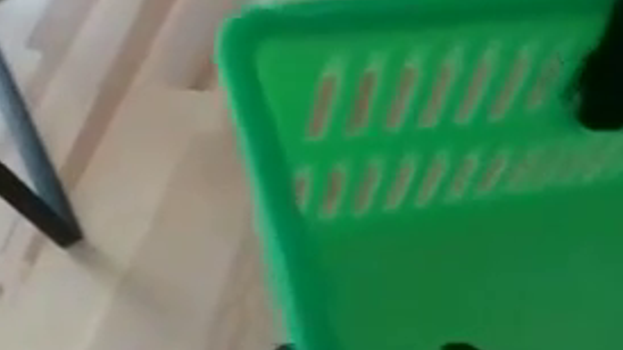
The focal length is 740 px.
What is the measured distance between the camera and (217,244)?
1.104ft

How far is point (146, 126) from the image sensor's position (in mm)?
377

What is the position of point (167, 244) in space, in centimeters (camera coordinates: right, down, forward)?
(-6.6, 3.2, 34.0)

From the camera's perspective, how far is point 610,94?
13.1cm

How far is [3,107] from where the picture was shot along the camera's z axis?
0.394 metres

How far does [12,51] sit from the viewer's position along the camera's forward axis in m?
0.415

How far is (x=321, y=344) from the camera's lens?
9.0 centimetres

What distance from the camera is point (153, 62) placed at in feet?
1.308

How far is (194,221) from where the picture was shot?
344 millimetres

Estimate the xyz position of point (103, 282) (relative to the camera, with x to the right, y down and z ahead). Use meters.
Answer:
(-0.095, 0.049, 0.333)

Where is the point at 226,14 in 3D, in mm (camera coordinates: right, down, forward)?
(-46, -86, 410)

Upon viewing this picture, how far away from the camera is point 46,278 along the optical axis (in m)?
0.337
